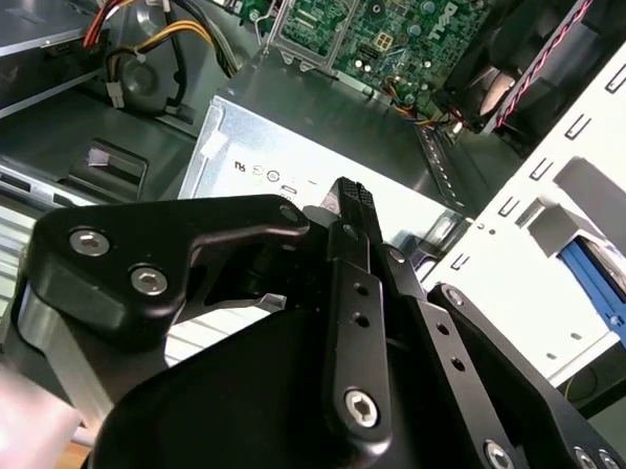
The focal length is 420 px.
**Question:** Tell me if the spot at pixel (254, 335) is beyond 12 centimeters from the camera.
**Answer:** no

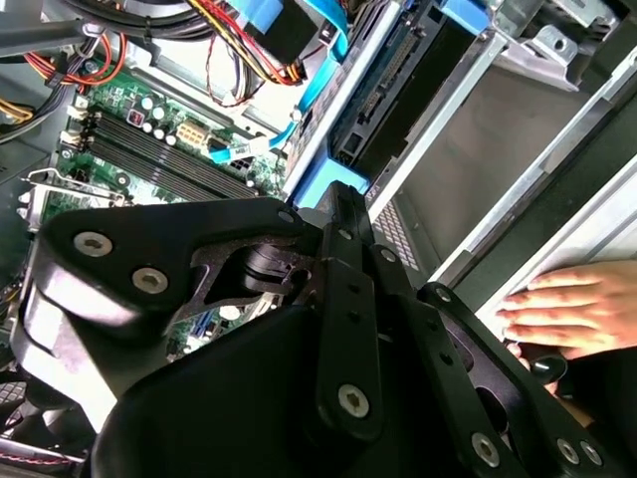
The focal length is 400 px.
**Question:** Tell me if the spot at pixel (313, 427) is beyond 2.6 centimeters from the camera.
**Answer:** yes

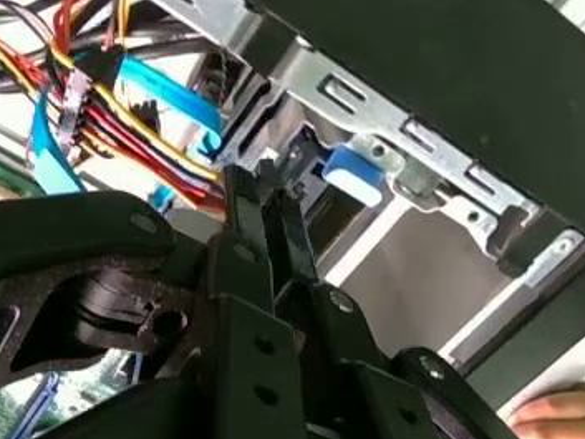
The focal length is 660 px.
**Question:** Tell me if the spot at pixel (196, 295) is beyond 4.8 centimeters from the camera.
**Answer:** yes

